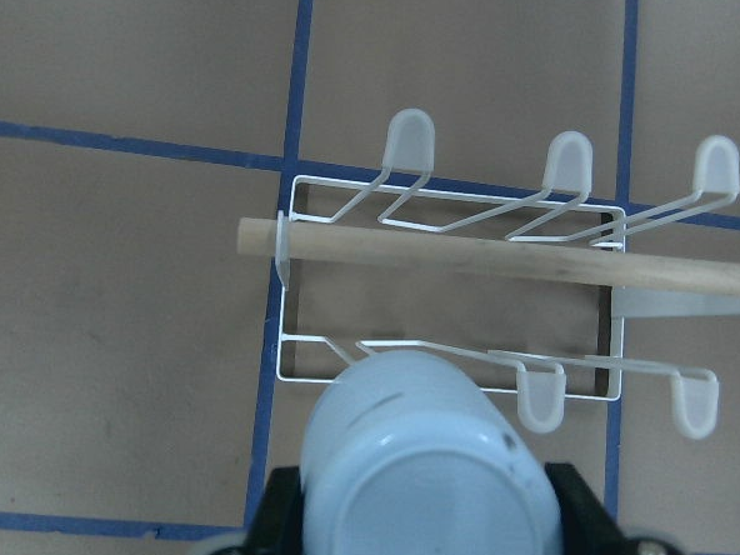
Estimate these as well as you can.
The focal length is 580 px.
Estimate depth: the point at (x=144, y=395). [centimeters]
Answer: 36.1 centimeters
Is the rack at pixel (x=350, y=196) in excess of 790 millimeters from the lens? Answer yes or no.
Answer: No
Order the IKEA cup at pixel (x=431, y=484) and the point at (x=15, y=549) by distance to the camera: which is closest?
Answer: The IKEA cup at pixel (x=431, y=484)
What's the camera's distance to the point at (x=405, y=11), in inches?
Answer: 15.7 inches
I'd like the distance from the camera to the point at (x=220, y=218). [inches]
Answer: 14.8 inches
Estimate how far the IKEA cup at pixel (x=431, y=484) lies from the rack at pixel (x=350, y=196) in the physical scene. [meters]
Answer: 0.271 meters
